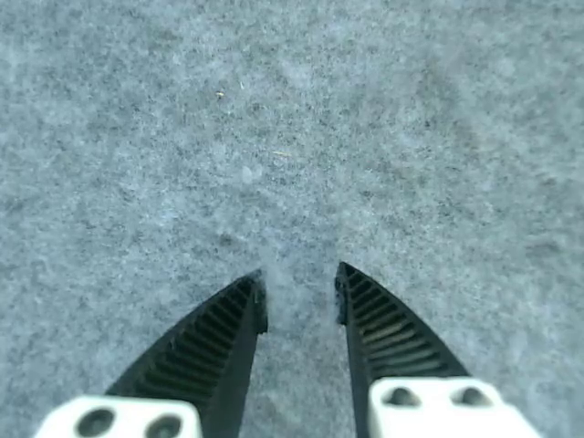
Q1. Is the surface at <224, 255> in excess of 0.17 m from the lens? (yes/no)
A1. No

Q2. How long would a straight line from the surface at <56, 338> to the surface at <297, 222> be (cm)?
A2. The distance is about 8.6 cm.

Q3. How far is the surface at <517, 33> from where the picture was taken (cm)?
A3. I'd estimate 13.1 cm.

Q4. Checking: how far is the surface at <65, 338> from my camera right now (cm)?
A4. It's roughly 13.3 cm from the lens.

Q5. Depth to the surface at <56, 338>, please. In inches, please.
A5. It's roughly 5.2 in from the lens.

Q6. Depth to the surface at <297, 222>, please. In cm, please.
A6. Somewhere near 13.1 cm.

